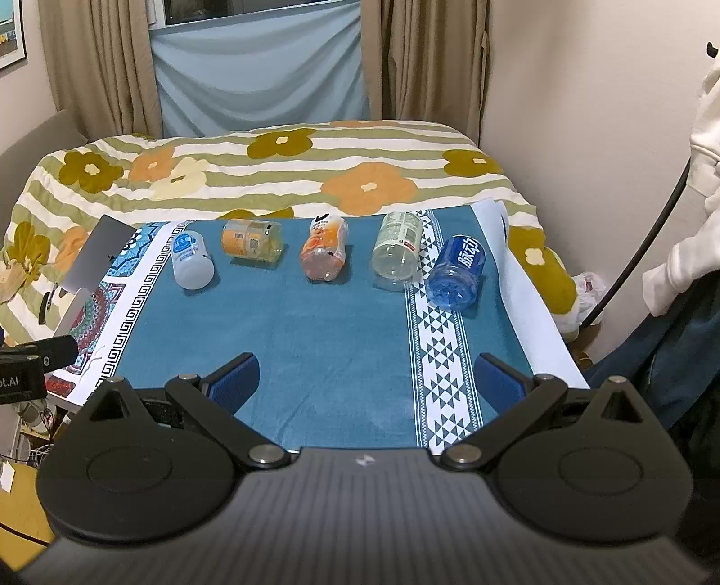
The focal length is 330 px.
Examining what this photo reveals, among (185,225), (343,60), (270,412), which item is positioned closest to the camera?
(270,412)

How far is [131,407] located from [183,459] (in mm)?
29

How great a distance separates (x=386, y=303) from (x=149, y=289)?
37.8 cm

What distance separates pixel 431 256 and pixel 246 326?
289 millimetres

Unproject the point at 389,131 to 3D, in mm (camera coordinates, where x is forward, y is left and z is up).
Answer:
(1283, -107, 593)

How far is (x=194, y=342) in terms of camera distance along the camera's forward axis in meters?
0.40

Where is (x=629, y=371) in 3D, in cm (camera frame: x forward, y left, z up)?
(32.2, -34.5, -12.4)

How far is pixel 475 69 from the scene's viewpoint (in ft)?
4.15

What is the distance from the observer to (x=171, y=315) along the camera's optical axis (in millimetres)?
428

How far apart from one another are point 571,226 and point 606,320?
0.32 metres

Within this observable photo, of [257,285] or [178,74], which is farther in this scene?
[178,74]

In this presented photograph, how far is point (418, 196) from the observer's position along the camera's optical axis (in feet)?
3.14

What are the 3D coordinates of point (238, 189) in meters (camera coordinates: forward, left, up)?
(1.024, 0.412, 0.286)

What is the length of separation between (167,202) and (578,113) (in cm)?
135.7

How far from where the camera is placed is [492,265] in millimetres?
484

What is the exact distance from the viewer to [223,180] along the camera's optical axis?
1061mm

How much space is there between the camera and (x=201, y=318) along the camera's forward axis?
16.75 inches

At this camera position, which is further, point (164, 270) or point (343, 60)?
point (343, 60)

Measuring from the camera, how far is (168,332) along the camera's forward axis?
1.333ft

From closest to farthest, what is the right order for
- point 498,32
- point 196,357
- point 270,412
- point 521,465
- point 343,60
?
point 521,465, point 270,412, point 196,357, point 498,32, point 343,60

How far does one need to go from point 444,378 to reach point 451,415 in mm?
47

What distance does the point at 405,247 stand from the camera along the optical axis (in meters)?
0.43
